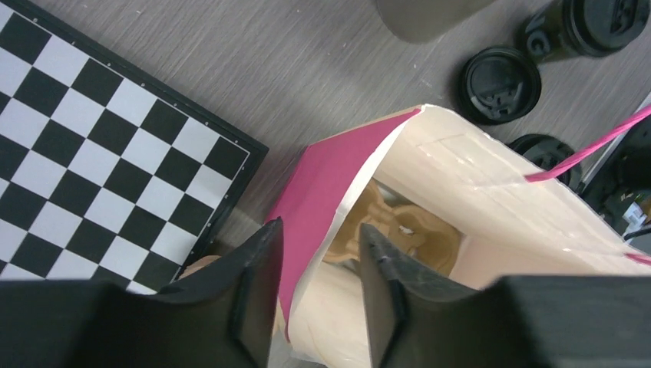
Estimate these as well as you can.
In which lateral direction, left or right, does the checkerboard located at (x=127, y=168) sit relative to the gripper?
left

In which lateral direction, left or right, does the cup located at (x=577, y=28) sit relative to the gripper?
right

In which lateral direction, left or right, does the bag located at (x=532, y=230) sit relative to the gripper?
right

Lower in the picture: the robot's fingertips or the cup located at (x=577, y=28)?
the robot's fingertips

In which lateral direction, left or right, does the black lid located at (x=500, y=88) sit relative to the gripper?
right

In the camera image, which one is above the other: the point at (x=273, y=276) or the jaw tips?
the jaw tips

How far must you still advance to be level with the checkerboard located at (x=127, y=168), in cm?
roughly 14.7 cm

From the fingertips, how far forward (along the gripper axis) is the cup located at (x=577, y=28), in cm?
roughly 25.6 cm

